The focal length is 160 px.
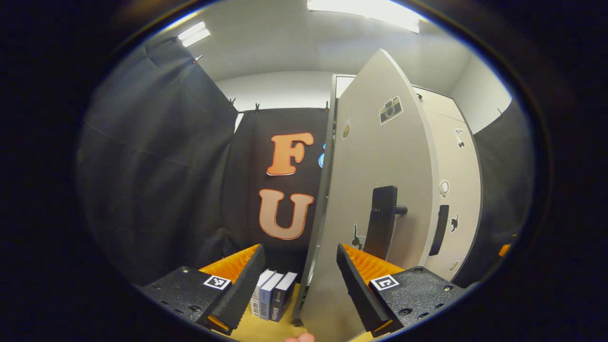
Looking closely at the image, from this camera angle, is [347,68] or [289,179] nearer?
[289,179]

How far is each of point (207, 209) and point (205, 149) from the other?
380 mm

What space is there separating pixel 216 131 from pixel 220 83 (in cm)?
180.3

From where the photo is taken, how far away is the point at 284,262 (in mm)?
788

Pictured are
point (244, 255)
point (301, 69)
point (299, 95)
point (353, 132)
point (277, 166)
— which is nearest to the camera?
point (244, 255)

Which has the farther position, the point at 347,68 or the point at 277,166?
the point at 347,68

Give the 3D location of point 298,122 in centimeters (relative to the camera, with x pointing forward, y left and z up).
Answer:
(96.3, 2.8, 37.8)

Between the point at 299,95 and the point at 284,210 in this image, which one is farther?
the point at 299,95

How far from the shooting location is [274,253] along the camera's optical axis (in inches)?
31.64

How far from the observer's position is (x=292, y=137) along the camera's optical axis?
935mm

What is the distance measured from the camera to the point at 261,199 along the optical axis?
87.1 centimetres

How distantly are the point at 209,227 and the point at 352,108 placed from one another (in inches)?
37.02

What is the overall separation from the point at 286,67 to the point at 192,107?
1.723 metres

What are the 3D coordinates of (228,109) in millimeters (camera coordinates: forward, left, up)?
(891, 521, 509)

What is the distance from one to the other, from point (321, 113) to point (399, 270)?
1024mm

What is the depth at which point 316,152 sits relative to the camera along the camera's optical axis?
0.872 metres

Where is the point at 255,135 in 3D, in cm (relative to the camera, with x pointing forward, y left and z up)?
(100.6, 33.1, 30.1)

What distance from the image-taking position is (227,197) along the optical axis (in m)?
0.875

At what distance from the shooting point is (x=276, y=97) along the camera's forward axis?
137.5cm

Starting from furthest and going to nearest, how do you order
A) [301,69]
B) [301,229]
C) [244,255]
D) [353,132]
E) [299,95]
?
1. [301,69]
2. [299,95]
3. [301,229]
4. [353,132]
5. [244,255]

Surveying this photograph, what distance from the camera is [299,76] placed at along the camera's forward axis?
1.511m

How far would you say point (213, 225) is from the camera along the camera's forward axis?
0.754m

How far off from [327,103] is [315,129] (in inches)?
11.07
